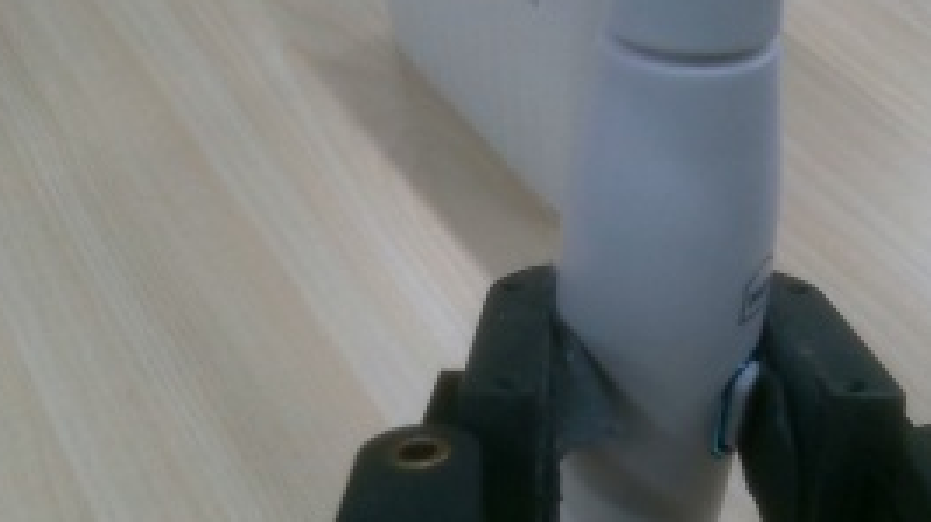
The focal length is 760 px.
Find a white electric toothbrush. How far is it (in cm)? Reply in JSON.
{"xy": [673, 187], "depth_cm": 7.7}
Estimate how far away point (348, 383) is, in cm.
24.1
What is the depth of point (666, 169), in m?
0.076
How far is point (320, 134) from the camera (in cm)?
29.6
